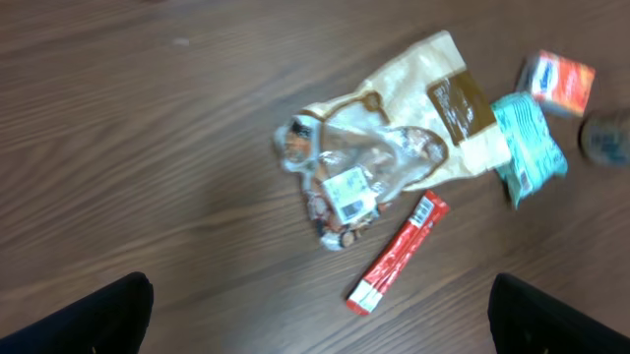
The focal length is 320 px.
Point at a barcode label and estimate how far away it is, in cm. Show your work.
Pixel: (420, 215)
Endpoints: (415, 224), (429, 200)
Size in the image = √((429 − 415)² + (224 − 200)²) = 28 px
Actual size ≈ 3.1 cm
Distance = focal length × actual size ÷ size in the image = 320 × 3.1 ÷ 28 = 35.4 cm
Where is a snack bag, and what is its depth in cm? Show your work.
Pixel: (406, 136)
Endpoints: (302, 186), (480, 93)
Size in the image = √((480 − 302)² + (186 − 93)²) = 201 px
Actual size ≈ 21.6 cm
Distance = focal length × actual size ÷ size in the image = 320 × 21.6 ÷ 201 = 34.4 cm
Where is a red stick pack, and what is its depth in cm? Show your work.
Pixel: (379, 276)
Endpoints: (355, 311), (439, 198)
Size in the image = √((439 − 355)² + (311 − 198)²) = 141 px
Actual size ≈ 15.8 cm
Distance = focal length × actual size ÷ size in the image = 320 × 15.8 ÷ 141 = 35.9 cm
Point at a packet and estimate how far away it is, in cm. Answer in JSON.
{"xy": [536, 163], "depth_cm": 36.1}
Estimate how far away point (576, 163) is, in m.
0.395
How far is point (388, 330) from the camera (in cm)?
36.9
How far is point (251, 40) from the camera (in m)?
0.332
